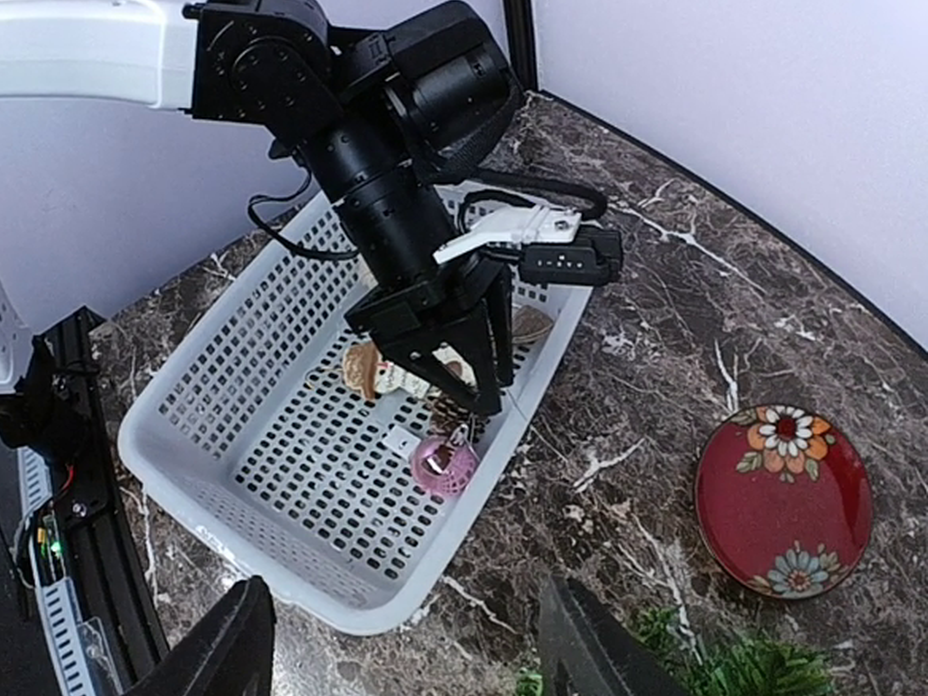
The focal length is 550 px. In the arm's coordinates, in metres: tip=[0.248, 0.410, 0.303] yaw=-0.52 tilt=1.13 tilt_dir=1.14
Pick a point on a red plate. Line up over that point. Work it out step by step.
Red plate: pixel (781, 482)
Going straight down, the gripper lands at: (482, 673)
Offset right in the image ~ 0.242 m
Offset up in the image ~ 0.105 m
Image right, in the arm's axes = (cos(yaw), sin(yaw)) = (cos(-0.52), sin(-0.52)) = (0.868, -0.497)
Image up, in the arm's axes = (-sin(yaw), cos(yaw)) = (0.497, 0.868)
Move = offset right * image right + offset up * image up = 0.242 * (0.868, -0.497) + 0.105 * (0.497, 0.868) = (0.262, -0.029) m
Target = tip + move = (0.248, 0.410) + (0.262, -0.029) = (0.510, 0.381) m
Length of the move = sqrt(0.262**2 + (-0.029)**2) = 0.264 m
Lined up to begin with (within 0.02 m)? 0.264 >= 0.02, so no
